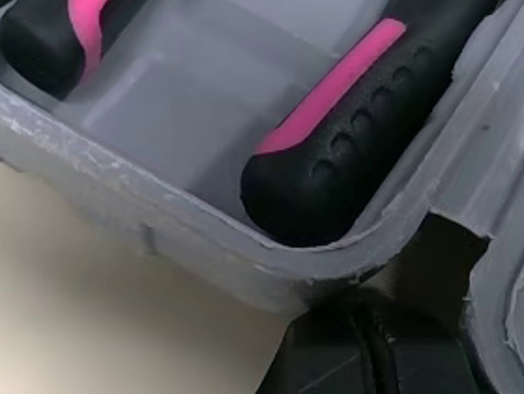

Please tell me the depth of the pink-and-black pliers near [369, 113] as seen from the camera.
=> 3.6 inches
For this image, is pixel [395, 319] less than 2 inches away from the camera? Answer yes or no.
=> No
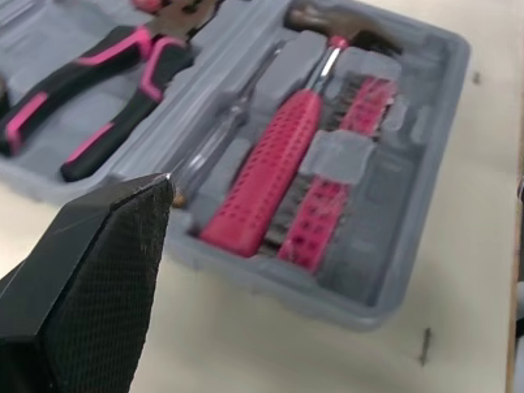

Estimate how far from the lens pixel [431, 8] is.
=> 13.5 inches
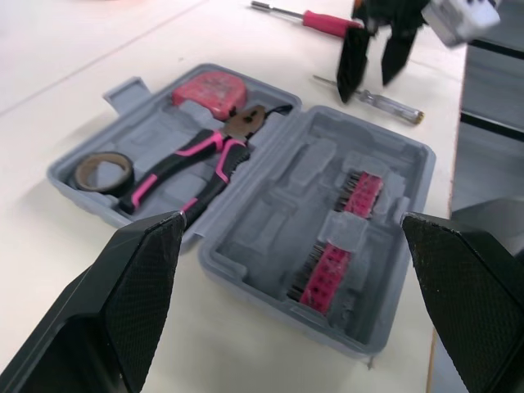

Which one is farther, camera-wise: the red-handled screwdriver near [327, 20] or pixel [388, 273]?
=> The red-handled screwdriver near [327, 20]
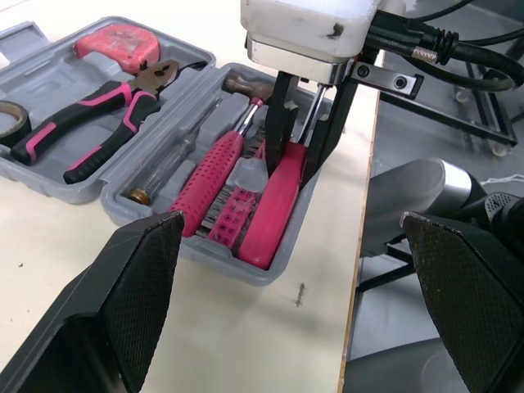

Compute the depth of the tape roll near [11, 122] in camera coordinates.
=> 8.5 inches
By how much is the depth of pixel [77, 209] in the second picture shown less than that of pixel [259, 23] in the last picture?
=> 1.4 inches
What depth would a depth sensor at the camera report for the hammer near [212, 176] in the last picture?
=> 8.6 inches
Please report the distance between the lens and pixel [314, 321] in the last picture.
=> 7.4 inches
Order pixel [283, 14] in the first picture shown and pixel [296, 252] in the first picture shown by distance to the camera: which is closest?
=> Pixel [296, 252] in the first picture shown
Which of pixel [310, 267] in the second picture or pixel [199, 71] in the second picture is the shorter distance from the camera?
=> Pixel [310, 267] in the second picture
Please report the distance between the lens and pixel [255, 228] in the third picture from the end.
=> 8.0 inches
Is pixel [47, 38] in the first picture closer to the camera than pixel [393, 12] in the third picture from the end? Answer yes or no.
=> Yes
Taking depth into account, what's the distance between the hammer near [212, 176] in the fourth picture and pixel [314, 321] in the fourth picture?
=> 4.4 inches
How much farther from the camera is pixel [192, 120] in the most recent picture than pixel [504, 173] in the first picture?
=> 6.4 inches
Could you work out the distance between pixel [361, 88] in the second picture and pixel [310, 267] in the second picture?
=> 4.4 inches
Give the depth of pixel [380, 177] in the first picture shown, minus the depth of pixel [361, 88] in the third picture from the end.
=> -6.8 inches
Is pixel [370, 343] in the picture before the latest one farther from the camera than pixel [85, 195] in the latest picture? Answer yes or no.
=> No
